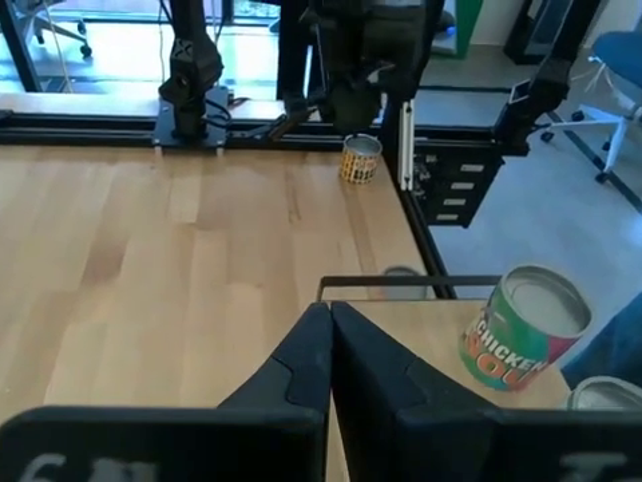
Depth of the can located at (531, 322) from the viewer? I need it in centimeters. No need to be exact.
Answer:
Roughly 29 cm from the viewpoint.
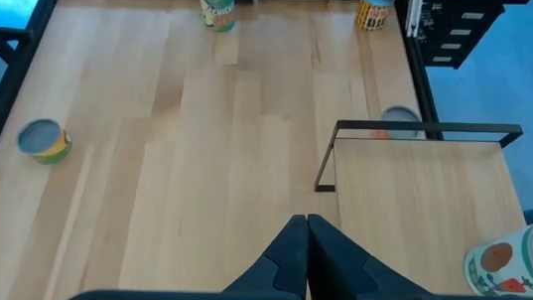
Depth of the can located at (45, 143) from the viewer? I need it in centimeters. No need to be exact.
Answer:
Roughly 49 cm from the viewpoint.
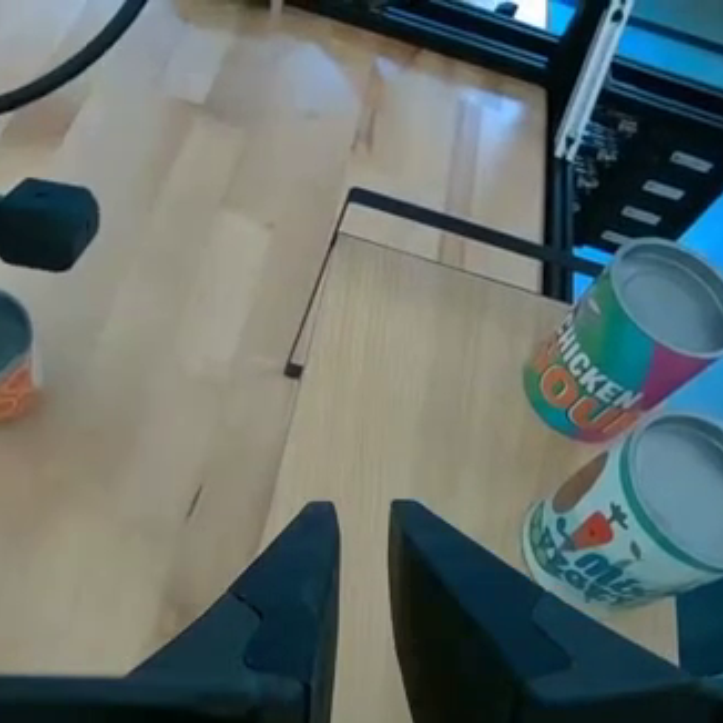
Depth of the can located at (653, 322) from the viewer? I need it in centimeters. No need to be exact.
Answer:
Roughly 31 cm from the viewpoint.
